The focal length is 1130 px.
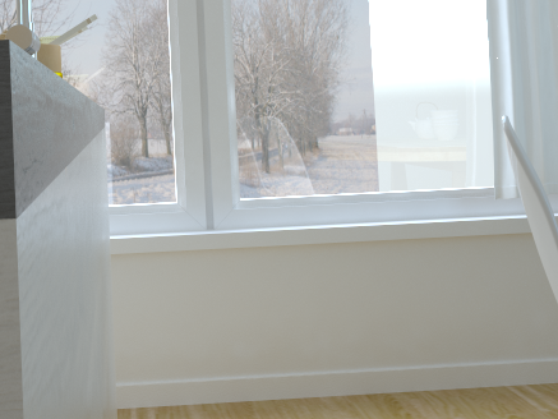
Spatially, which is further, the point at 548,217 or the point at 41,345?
the point at 548,217

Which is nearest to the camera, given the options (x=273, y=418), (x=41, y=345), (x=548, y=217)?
(x=41, y=345)

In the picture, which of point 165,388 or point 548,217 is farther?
point 165,388

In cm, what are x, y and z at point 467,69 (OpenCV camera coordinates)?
(64, -48, 388)

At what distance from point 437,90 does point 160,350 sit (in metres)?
1.27

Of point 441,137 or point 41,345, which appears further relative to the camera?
point 441,137

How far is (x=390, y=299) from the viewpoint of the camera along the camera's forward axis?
3.81 meters

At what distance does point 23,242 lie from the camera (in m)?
0.27

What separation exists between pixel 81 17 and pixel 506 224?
5.08 ft

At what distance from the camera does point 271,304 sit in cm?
375

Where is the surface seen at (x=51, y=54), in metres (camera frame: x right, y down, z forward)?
(-0.46, -0.31, 2.27)

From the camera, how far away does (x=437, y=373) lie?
12.6ft

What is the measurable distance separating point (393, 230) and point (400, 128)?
0.36 meters

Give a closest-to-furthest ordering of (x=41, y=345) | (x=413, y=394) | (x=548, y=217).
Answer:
(x=41, y=345) < (x=548, y=217) < (x=413, y=394)

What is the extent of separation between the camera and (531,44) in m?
3.72

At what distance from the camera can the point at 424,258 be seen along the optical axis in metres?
3.81

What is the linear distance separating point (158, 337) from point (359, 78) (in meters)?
1.08

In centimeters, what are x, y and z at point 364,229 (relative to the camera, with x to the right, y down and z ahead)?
(27, 6, 373)

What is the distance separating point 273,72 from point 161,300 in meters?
0.84

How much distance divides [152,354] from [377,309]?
2.44ft

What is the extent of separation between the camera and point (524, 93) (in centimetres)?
375

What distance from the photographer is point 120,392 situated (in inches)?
145

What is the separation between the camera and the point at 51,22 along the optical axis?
3666 mm
